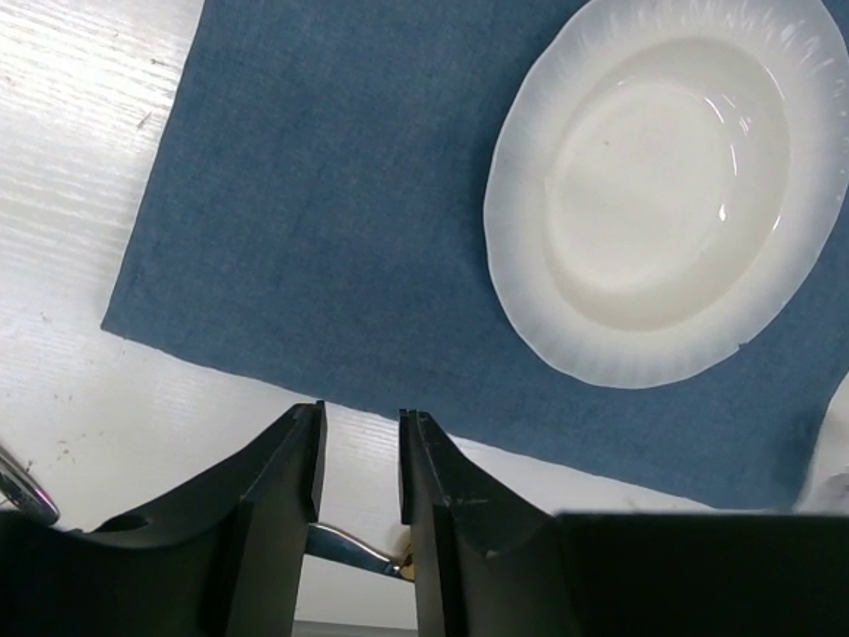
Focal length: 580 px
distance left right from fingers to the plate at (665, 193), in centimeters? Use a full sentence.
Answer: The side offset from the fingertips to the plate at (665, 193) works out to 16.1 centimeters right.
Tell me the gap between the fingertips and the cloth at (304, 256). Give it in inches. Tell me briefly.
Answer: The cloth at (304, 256) sits 6.1 inches from the gripper's fingertips.
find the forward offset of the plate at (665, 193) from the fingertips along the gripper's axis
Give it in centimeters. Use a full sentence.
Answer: The remaining forward travel before the fingers are even with the plate at (665, 193) is 18.8 centimeters.
